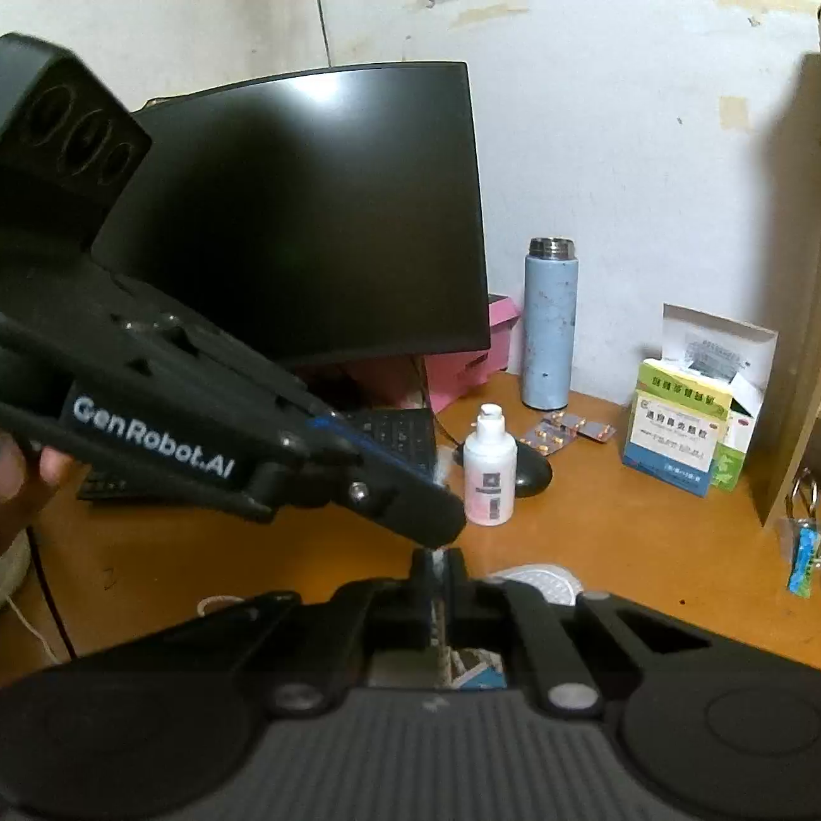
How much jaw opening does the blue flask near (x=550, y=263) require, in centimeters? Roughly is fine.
6
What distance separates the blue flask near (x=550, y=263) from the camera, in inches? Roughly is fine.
20
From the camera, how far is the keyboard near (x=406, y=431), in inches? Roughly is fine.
21
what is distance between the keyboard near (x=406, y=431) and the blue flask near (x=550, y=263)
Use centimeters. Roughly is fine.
26
